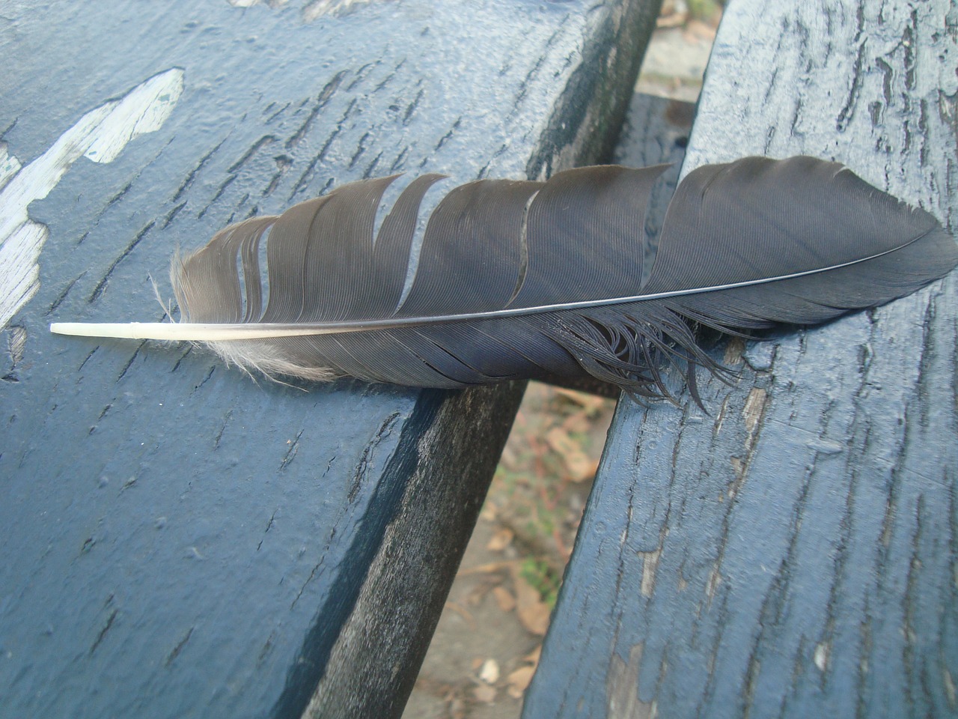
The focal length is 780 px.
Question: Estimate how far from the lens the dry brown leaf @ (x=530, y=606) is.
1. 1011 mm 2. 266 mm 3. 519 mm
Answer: 3

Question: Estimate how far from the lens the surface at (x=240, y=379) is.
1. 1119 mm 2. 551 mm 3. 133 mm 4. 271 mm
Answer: 4

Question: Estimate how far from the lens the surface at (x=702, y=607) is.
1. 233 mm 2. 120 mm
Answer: 1

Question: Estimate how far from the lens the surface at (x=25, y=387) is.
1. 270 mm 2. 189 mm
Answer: 1

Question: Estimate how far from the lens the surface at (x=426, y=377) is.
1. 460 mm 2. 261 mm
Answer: 2

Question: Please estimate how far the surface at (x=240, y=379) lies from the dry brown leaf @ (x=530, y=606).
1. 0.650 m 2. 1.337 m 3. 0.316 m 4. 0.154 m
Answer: 3

